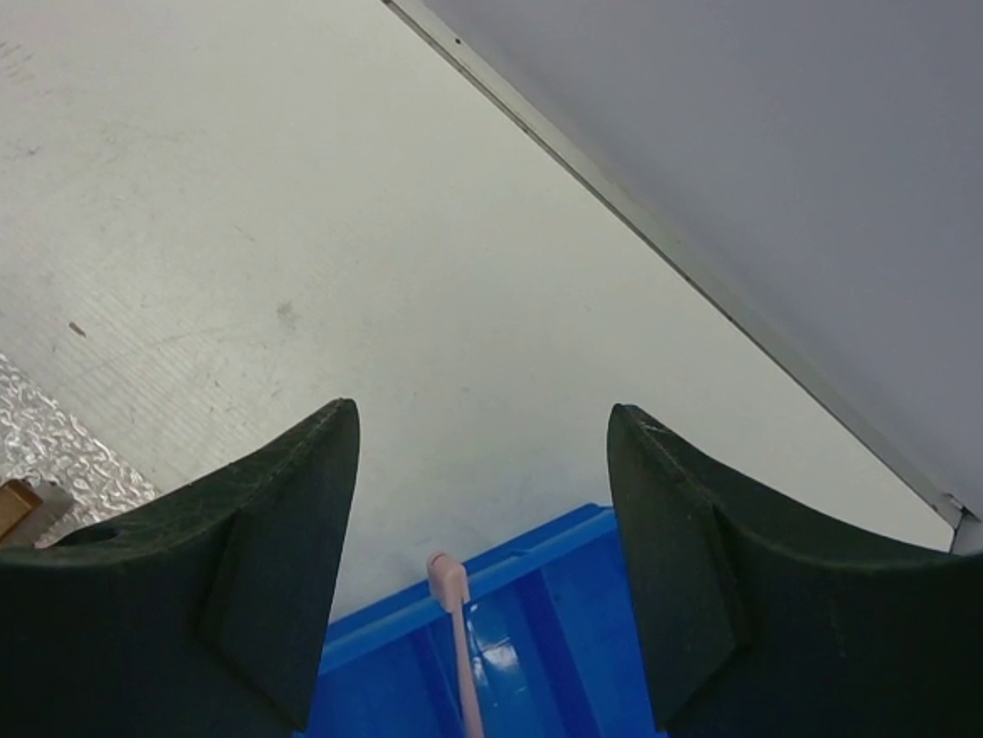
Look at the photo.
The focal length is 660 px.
Prompt: How far forward must the end effector still travel before its fingertips draw even with the blue bin at pixel 548,604 in millimetres?
Response: About 62 mm, forward only.

Prompt: distance gripper fingertips→the toothbrush at pixel 459,646 in millimetres?
Response: Around 285 mm, I'd say.

Prompt: To get my fingers lined up with the blue bin at pixel 548,604, which way and how far do I move sideways in millimetres?
Response: Probably 39 mm to the right.

